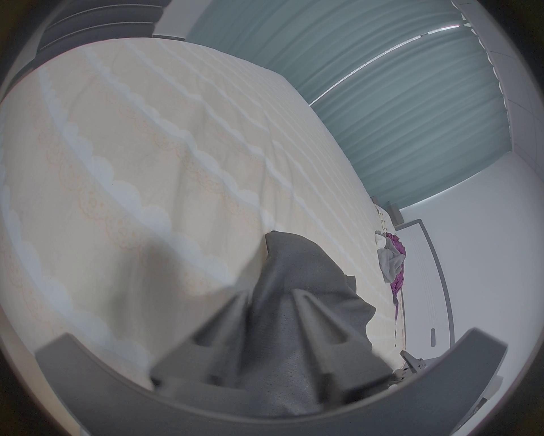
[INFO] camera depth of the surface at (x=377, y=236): 64cm
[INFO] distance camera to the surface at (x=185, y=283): 8cm
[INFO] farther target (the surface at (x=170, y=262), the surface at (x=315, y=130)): The surface at (x=315, y=130)
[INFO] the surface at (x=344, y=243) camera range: 31cm
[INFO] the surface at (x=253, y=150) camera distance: 19cm
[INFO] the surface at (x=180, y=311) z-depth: 7cm
